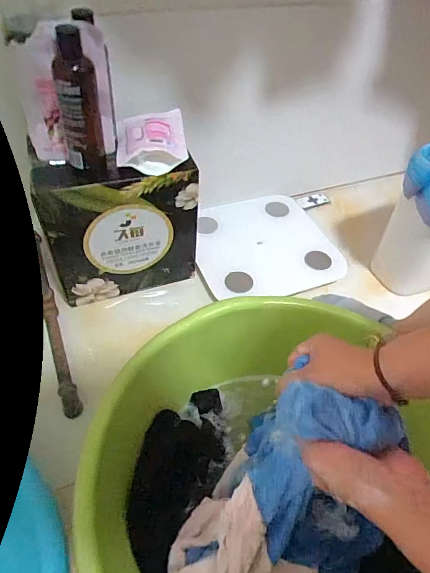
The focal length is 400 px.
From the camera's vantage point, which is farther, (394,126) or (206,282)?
(394,126)

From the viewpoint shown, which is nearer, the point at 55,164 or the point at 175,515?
the point at 175,515

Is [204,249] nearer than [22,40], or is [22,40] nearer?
[22,40]

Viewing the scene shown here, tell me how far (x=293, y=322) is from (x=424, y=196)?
29.4 centimetres

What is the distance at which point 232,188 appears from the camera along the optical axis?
3.774ft

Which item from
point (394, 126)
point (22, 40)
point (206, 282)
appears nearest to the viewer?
point (22, 40)

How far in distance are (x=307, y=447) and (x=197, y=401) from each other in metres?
0.29

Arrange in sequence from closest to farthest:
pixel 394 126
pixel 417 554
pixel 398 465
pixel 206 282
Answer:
1. pixel 417 554
2. pixel 398 465
3. pixel 206 282
4. pixel 394 126

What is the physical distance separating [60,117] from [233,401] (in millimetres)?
486

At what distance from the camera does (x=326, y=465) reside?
31.4 centimetres

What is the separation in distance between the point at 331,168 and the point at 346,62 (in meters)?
0.30

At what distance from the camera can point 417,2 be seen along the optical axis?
3.035ft

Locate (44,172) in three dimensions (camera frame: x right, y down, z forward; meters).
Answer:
(-0.244, -0.163, 0.570)

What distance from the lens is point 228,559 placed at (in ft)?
1.23

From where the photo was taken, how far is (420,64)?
1063 millimetres

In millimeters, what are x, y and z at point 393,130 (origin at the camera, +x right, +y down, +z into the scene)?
(537, -468, 1196)

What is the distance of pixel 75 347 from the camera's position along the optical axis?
2.433 feet

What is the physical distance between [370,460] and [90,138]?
20.04 inches

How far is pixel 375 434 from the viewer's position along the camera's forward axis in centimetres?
33.2

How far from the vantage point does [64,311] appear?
72.9 centimetres

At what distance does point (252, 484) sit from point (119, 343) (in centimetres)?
48.1

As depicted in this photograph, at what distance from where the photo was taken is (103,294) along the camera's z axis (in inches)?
29.26

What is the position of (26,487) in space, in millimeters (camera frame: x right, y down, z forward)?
(-290, 309, 611)
